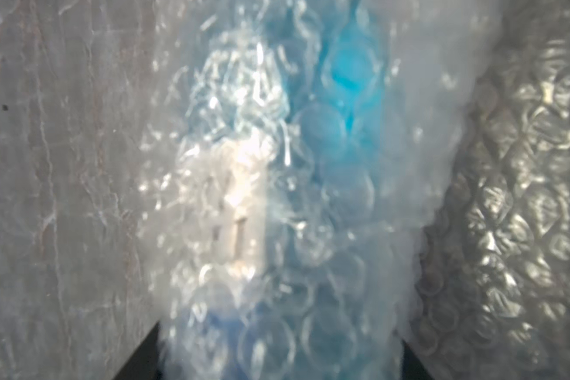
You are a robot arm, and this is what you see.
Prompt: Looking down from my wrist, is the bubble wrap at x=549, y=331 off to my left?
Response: nope

